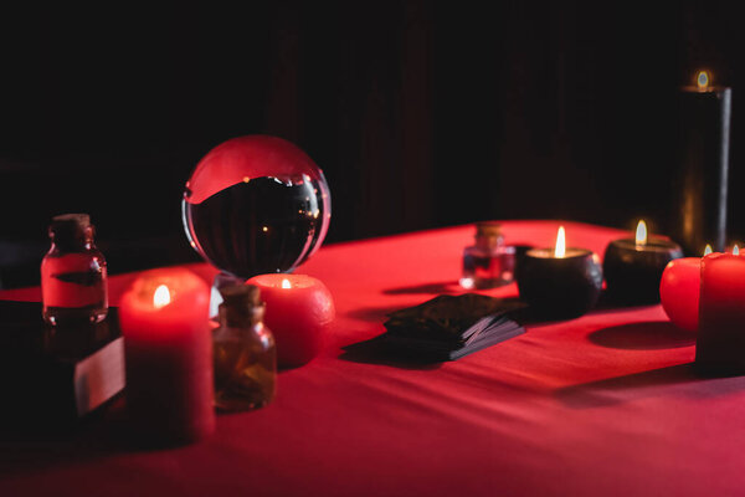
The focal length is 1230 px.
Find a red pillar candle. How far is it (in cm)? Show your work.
Location: (168, 355)
Opposite edges: (163, 269), (173, 441)
Apparent size = sqrt((173 - 163)^2 + (441 - 269)^2) = 172 px
True size: about 11.0 cm
Depth = focal length * true size / apparent size = 1230 * 11.0 / 172 = 78.7 cm
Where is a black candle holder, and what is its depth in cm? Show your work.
Location: (560, 282)
Opposite edges: (518, 283), (601, 281)
Apparent size = sqrt((601 - 518)^2 + (283 - 281)^2) = 83 px
True size: about 7.1 cm
Depth = focal length * true size / apparent size = 1230 * 7.1 / 83 = 105.2 cm
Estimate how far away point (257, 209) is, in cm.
102.6
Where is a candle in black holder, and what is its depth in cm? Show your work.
Location: (702, 167)
Opposite edges: (698, 255), (707, 72)
Apparent size = sqrt((707 - 698)^2 + (255 - 72)^2) = 183 px
True size: about 16.6 cm
Depth = focal length * true size / apparent size = 1230 * 16.6 / 183 = 111.6 cm
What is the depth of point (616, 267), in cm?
111.0
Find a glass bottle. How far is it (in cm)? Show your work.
Location: (243, 352)
Opposite edges: (241, 285), (245, 409)
Apparent size = sqrt((245 - 241)^2 + (409 - 285)^2) = 124 px
True size: about 8.4 cm
Depth = focal length * true size / apparent size = 1230 * 8.4 / 124 = 83.3 cm
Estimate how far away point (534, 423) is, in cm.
83.0
